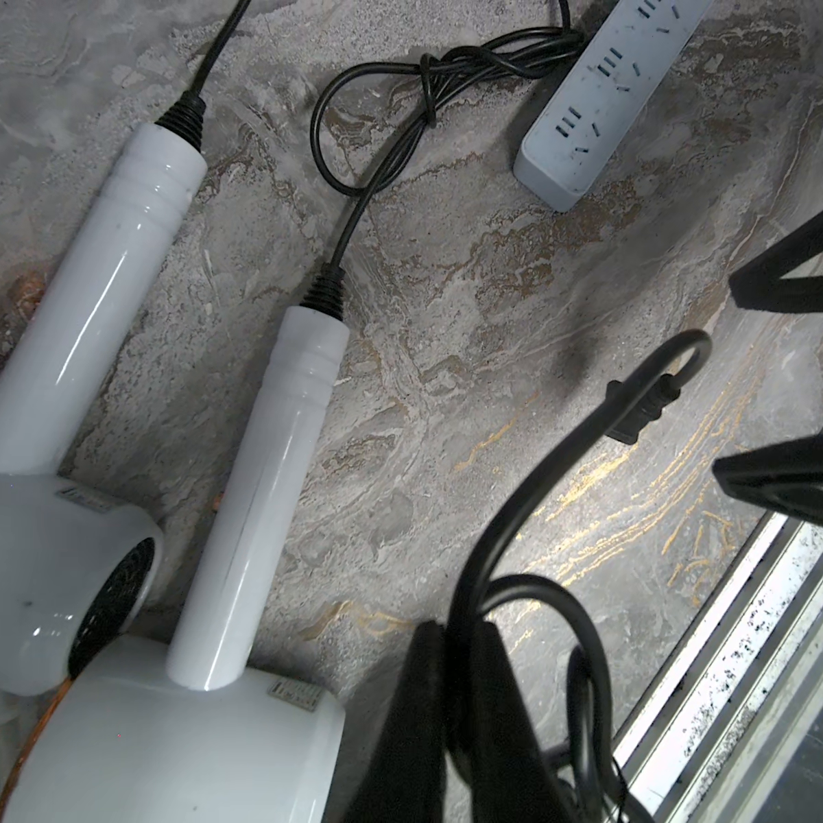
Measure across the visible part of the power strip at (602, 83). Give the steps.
Physical span ≈ 4.3 cm
Edge pixels: (574, 65), (640, 109)
Span in the image = sqrt((640 - 574)^2 + (109 - 65)^2) = 79 px
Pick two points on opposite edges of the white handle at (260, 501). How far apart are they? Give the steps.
Physical span ≈ 3.2 cm
Edge pixels: (225, 489), (292, 513)
Span in the image = sqrt((292 - 225)^2 + (513 - 489)^2) = 71 px
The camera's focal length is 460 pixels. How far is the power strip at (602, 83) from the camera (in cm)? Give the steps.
Depth = focal length * physical span / span in the image = 460 * 4.3 / 79 = 25.0 cm
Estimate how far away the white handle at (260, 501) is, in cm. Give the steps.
Depth = focal length * physical span / span in the image = 460 * 3.2 / 71 = 20.7 cm
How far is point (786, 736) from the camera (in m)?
0.27
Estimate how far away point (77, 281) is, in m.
0.21
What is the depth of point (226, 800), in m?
0.18
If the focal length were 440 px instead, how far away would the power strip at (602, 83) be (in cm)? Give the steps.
Depth = focal length * physical span / span in the image = 440 * 4.3 / 79 = 23.9 cm
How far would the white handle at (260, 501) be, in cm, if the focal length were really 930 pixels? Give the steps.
Depth = focal length * physical span / span in the image = 930 * 3.2 / 71 = 41.9 cm
